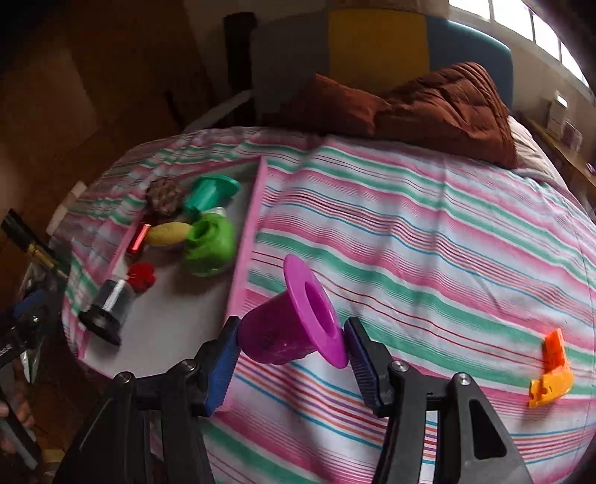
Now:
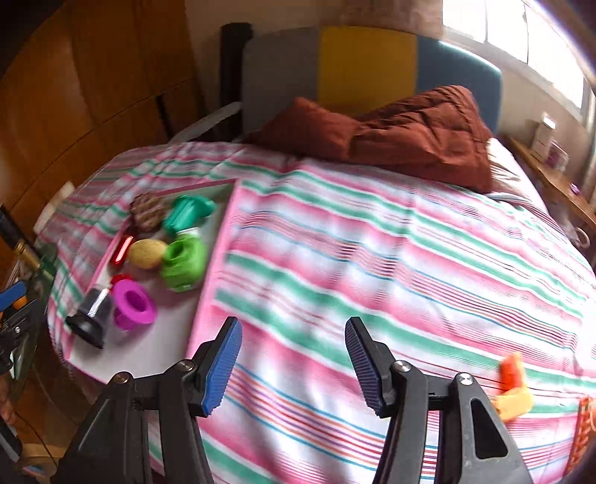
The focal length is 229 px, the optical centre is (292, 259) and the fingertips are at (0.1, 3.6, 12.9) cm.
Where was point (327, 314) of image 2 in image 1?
[373, 292]
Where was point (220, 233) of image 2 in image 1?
[248, 212]
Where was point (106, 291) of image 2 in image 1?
[122, 282]
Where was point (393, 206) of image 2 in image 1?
[426, 180]
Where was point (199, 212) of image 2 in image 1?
[222, 191]
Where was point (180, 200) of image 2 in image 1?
[201, 180]
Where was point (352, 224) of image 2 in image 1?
[389, 198]
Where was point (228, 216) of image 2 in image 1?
[255, 195]
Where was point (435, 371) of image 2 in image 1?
[485, 350]
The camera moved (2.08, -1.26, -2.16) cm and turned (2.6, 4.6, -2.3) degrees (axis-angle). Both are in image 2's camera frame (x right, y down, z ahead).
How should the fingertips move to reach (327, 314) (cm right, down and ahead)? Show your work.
Match in image 1: (373, 292)
Lens distortion: too large to triangulate
Estimated depth ≈ 21.2 cm
Right of the camera = (x - centre x) * depth / focal length = (327 - 292) * 21.2 / 229 = 3.2 cm
Down from the camera = (y - centre y) * depth / focal length = (314 - 259) * 21.2 / 229 = 5.1 cm
From the fingertips = (right, down, depth) - fingertips = (3.2, 5.1, 21.2) - (0.1, 3.6, 12.9) = (3.1, 1.5, 8.3) cm
Between the fingers? no
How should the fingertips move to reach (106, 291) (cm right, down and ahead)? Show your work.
Match in image 1: (122, 282)
Lens distortion: too large to triangulate
Estimated depth ≈ 20.7 cm
Right of the camera ≈ -22.5 cm
Down from the camera ≈ 3.8 cm
From the fingertips = (right, down, depth) - fingertips = (-22.5, 3.8, 20.7) - (0.1, 3.6, 12.9) = (-22.6, 0.2, 7.8) cm
Between the fingers? no
